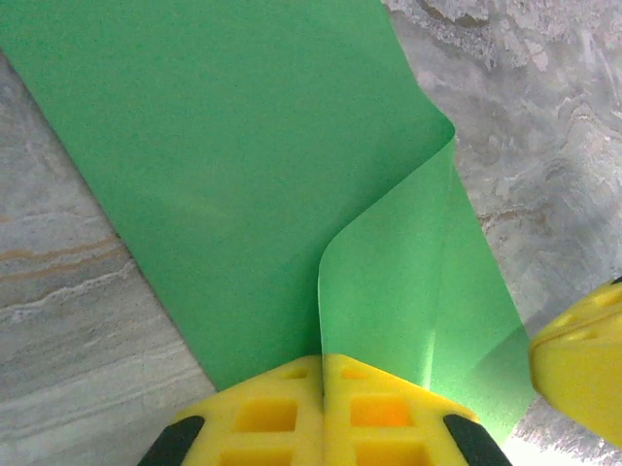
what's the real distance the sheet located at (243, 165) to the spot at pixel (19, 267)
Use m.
0.048 m

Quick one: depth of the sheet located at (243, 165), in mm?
91 mm

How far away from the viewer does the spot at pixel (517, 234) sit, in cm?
14.3 cm

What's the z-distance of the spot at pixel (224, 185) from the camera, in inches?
3.5 in

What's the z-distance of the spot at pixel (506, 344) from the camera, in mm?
134 mm

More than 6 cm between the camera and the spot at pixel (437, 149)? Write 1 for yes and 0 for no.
1

